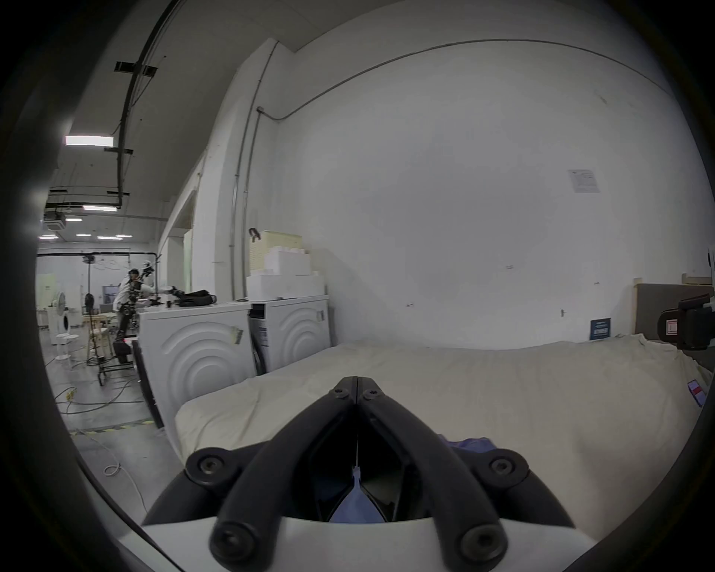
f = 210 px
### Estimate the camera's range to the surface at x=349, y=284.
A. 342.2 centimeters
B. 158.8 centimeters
B

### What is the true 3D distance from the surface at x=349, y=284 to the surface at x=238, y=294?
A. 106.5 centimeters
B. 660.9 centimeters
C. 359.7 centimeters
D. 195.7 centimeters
A

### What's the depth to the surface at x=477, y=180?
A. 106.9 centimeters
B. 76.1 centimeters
A

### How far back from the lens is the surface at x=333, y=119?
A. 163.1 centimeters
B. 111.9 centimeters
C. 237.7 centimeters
A

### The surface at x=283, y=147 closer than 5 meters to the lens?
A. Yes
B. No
A

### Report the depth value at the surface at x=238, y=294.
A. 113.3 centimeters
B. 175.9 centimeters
B

